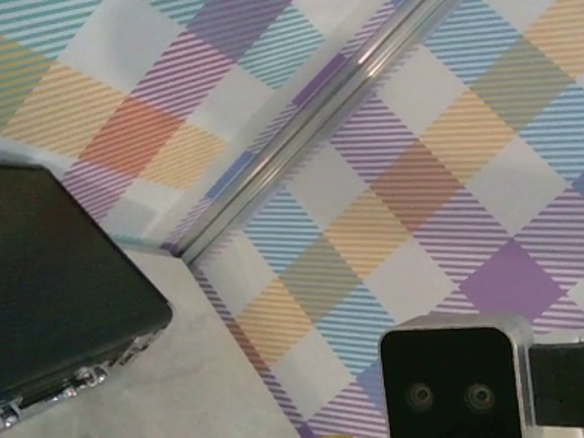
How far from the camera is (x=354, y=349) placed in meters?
0.751

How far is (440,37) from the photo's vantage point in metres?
0.759

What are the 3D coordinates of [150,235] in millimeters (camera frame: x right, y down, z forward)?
(-186, 23, 816)

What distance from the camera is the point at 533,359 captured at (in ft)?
0.512

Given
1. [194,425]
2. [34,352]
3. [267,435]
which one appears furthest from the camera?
[267,435]

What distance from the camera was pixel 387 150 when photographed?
0.771 m

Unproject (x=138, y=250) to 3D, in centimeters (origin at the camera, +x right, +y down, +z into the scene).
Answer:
(-19.8, 4.2, 79.7)

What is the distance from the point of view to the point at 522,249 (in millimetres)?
672

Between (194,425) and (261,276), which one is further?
(261,276)

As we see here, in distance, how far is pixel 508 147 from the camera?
69.8 cm

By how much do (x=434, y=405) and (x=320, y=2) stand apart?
0.591 m

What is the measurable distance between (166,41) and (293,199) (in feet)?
0.981

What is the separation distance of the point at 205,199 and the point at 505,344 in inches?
27.62

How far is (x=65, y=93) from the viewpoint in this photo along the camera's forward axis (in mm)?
572

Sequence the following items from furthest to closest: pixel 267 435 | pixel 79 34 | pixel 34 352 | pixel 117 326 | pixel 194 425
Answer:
pixel 267 435 → pixel 194 425 → pixel 79 34 → pixel 117 326 → pixel 34 352

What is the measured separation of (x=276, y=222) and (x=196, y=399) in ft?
0.970

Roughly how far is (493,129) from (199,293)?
0.427 m

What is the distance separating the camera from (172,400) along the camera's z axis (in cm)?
58.1

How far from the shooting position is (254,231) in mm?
848

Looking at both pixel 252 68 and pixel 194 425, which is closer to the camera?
pixel 194 425

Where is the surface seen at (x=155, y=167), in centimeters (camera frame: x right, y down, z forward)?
(-15.9, -6.0, 72.2)

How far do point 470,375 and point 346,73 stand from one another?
0.669m

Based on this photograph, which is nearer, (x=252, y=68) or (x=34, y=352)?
(x=34, y=352)
